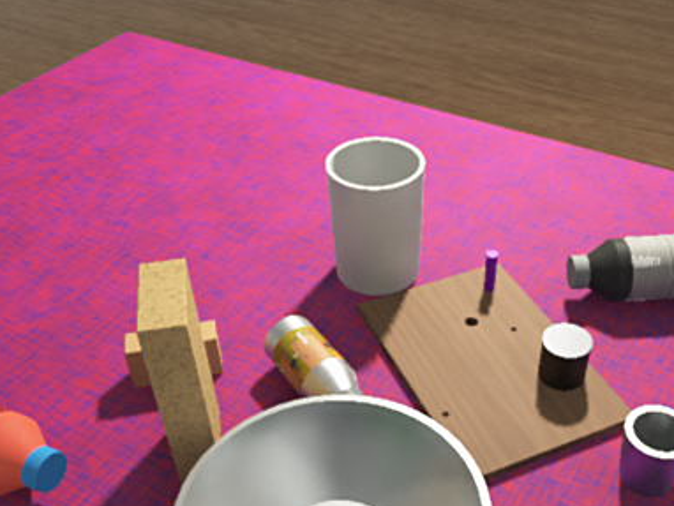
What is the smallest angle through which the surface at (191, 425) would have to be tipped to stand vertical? 0 degrees
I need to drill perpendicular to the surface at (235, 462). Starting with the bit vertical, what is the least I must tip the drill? 46 degrees
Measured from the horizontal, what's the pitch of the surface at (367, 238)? 88 degrees
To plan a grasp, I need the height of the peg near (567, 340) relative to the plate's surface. 1.5 inches
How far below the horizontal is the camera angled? 37 degrees
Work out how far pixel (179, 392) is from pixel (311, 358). 5.0 inches
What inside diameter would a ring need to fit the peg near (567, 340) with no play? 1.5 inches
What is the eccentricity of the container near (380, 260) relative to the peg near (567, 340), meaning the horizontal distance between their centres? 8.4 inches
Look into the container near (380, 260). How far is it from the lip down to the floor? 4.4 inches
